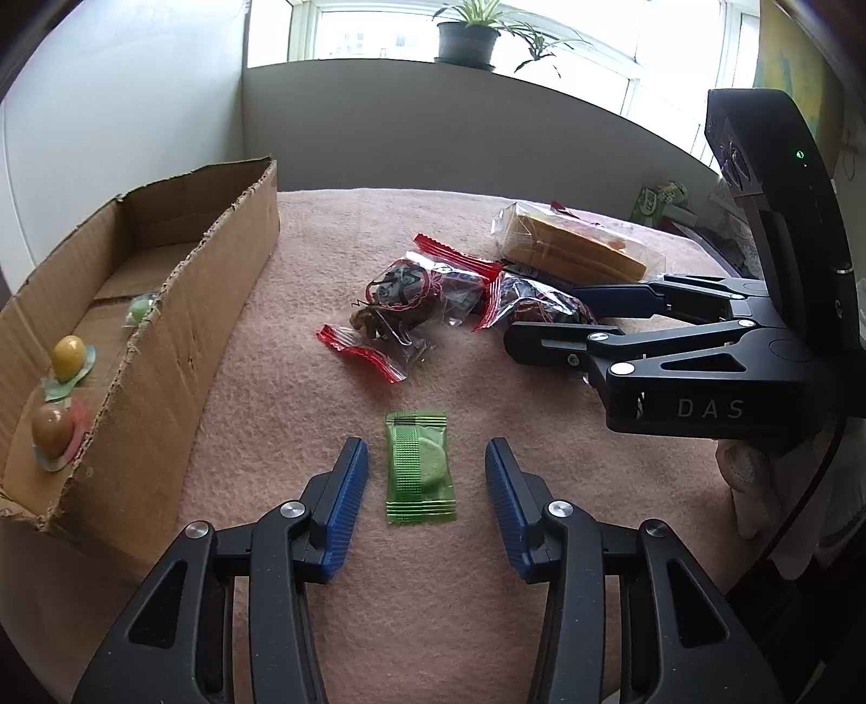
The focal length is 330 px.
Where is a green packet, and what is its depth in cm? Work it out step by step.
Location: (419, 477)
Edge pixels: (388, 467), (447, 466)
Span in the image = sqrt((447 - 388)^2 + (467 - 466)^2) = 59 px
Real span ≈ 2.2 cm
Depth = focal length * real span / span in the image = 330 * 2.2 / 59 = 12.3 cm
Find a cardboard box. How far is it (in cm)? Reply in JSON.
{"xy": [194, 238], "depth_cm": 21.8}
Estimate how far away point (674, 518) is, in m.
0.111
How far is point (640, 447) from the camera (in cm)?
13.9
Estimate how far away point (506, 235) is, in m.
0.195
